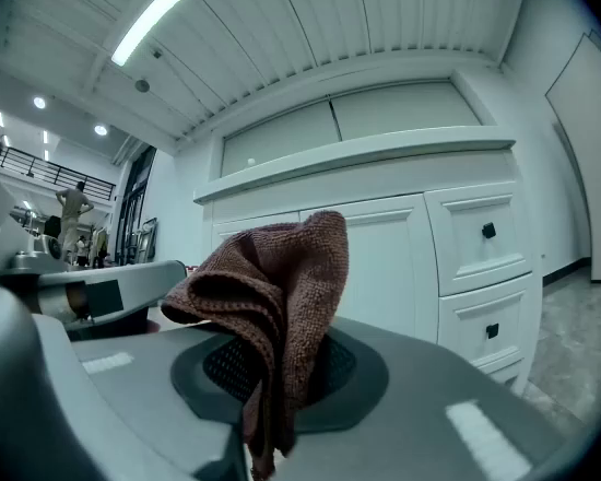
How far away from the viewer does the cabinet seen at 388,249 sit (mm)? 339 millimetres
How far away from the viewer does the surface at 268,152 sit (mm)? 1958 millimetres
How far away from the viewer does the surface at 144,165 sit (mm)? 3403 millimetres
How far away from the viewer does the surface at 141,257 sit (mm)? 2422 millimetres
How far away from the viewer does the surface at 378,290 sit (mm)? 336 millimetres
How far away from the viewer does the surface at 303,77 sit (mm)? 1563 millimetres
